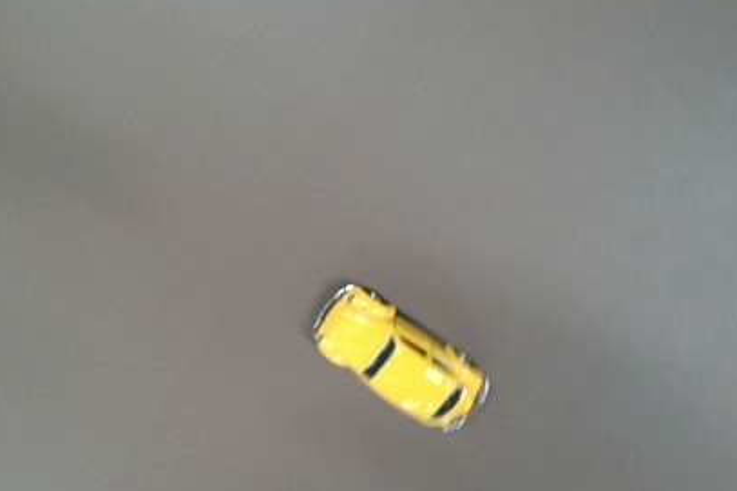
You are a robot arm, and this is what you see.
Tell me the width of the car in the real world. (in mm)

Looks like 50 mm.

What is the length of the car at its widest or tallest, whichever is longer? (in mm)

I'd guess 110 mm.

